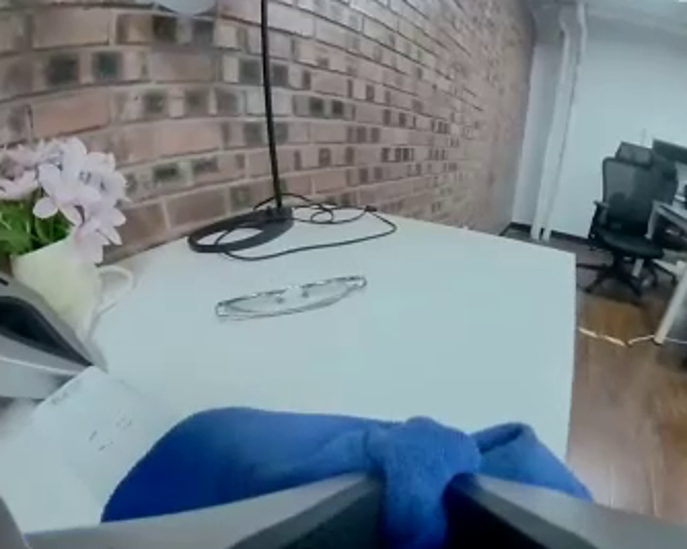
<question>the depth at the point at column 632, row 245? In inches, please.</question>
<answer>65.2</answer>
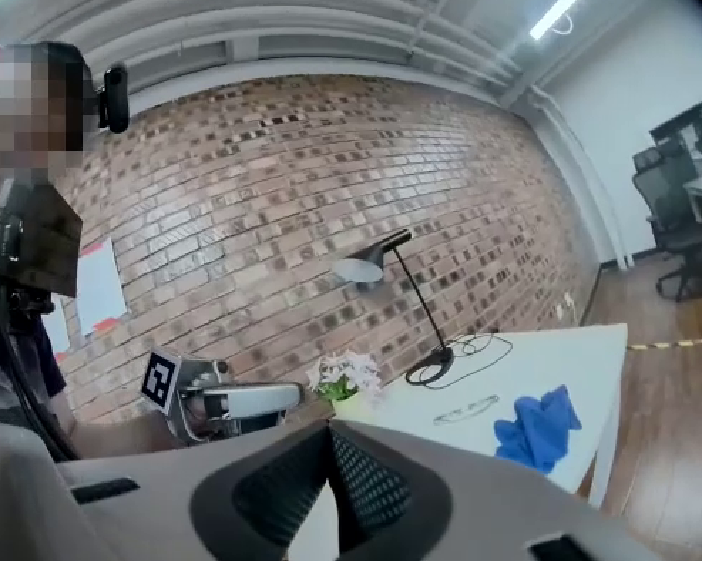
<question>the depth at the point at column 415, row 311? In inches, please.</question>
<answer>31.9</answer>
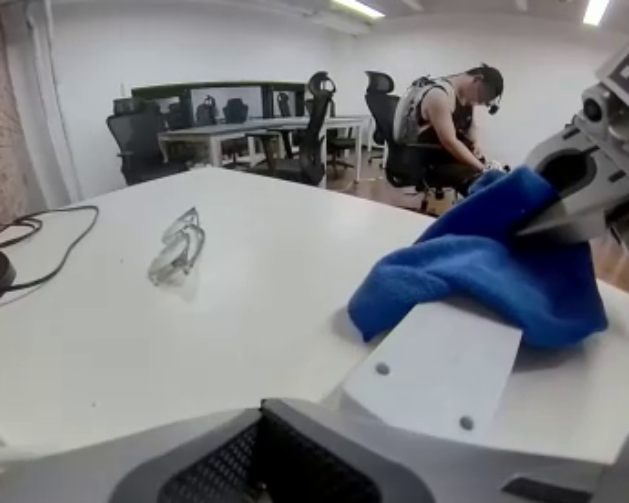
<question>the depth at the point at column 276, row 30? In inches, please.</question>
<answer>150.9</answer>
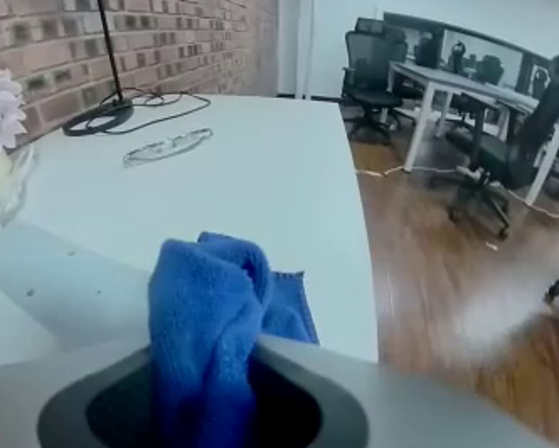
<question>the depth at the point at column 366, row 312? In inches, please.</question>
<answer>6.7</answer>
